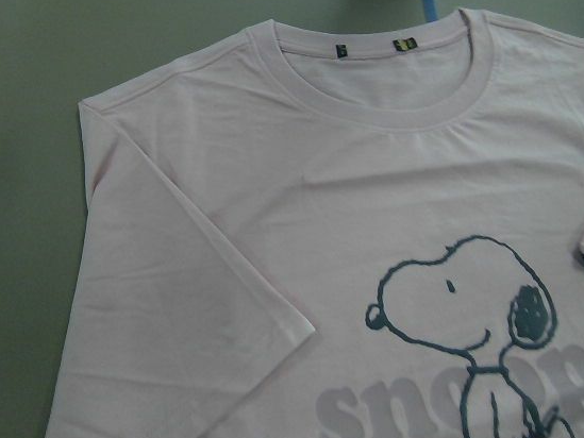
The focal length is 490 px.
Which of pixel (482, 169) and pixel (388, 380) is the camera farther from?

Farther: pixel (482, 169)

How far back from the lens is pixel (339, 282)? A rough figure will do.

It's roughly 310 millimeters from the lens.

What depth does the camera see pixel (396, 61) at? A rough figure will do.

The camera is 378 millimeters from pixel (396, 61).

